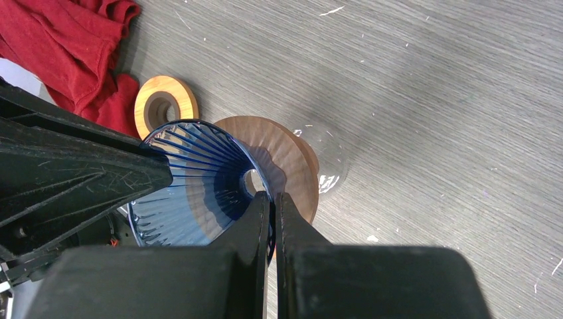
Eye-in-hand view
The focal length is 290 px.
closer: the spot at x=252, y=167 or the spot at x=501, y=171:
The spot at x=252, y=167.
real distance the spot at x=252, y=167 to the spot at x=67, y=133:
11.2 centimetres.
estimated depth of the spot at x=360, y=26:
28.5 centimetres.
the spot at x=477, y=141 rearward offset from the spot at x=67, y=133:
12.2 centimetres.
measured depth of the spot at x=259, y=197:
13.1 centimetres.
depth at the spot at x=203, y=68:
36.4 centimetres.
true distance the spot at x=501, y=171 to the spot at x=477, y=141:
3.4 centimetres.
